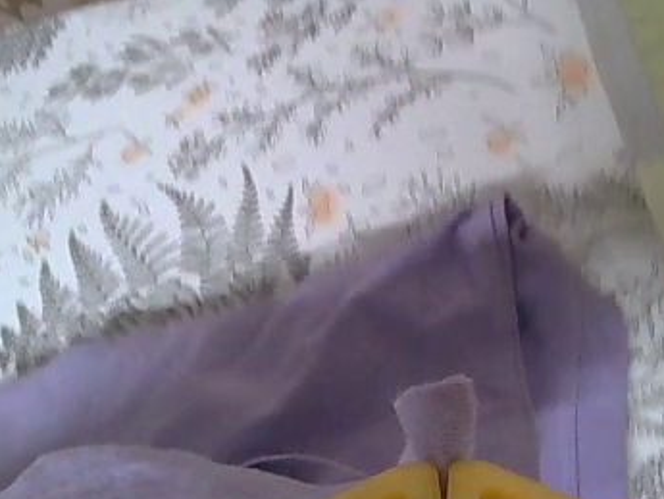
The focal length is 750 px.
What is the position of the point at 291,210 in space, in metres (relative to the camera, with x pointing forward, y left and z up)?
(0.322, 0.016, 0.016)

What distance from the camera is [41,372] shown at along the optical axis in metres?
0.336

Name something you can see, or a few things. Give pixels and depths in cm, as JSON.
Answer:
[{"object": "t-shirt", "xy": [293, 368], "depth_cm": 28.7}]

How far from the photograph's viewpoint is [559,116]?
29.0cm

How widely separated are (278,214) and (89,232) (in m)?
0.095

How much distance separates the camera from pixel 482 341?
0.855 ft

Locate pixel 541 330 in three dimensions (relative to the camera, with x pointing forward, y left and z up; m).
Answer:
(0.255, -0.073, -0.028)

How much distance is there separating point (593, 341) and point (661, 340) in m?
0.023

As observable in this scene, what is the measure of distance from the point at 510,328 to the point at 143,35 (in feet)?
0.835

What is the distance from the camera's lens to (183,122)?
1.198ft

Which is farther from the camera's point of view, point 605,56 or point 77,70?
point 77,70

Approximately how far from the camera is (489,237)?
271mm

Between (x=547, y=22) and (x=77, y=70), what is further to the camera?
(x=77, y=70)

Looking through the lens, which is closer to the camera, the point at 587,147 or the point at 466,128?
the point at 587,147

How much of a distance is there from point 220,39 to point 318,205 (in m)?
0.115

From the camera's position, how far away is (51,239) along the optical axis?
368 millimetres

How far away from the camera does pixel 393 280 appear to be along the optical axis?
11.16 inches

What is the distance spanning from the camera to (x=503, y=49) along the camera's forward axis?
12.27 inches
